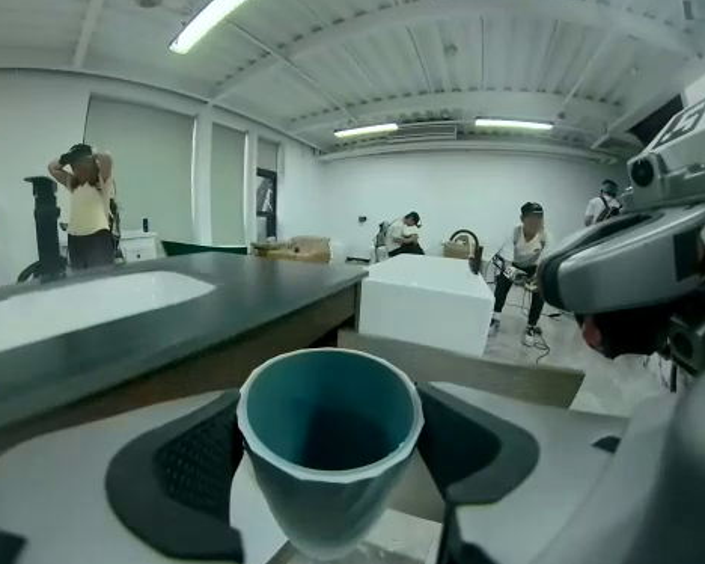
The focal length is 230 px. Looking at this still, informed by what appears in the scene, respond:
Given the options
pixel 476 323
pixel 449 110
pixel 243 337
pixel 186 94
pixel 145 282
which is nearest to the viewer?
pixel 243 337

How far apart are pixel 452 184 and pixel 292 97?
133.90 inches

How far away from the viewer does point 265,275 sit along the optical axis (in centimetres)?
31.7

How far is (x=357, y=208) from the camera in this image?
527.3 centimetres

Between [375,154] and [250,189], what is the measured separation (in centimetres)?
293.6

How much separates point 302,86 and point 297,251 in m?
2.451

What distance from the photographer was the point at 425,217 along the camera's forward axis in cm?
469.5

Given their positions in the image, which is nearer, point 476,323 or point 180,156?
point 476,323

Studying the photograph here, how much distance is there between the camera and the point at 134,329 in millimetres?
120

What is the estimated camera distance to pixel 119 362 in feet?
0.277

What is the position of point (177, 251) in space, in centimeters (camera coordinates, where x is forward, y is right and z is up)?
(216.2, -201.9, 36.2)

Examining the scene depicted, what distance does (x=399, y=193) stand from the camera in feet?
15.783

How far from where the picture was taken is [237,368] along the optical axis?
0.538ft

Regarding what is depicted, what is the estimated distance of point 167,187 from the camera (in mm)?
2388

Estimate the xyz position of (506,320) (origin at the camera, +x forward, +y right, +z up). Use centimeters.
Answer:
(254.0, 189.2, -46.5)

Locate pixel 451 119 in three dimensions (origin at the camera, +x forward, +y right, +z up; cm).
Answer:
(339.8, 180.3, 281.7)

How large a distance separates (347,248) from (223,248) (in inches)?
132.39

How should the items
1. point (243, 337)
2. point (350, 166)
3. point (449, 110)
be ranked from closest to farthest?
point (243, 337), point (449, 110), point (350, 166)

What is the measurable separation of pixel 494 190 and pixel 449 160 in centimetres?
108.4

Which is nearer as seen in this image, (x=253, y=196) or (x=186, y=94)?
(x=186, y=94)

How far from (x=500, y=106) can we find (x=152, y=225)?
205.18 inches

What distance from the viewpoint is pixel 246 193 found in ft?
11.807
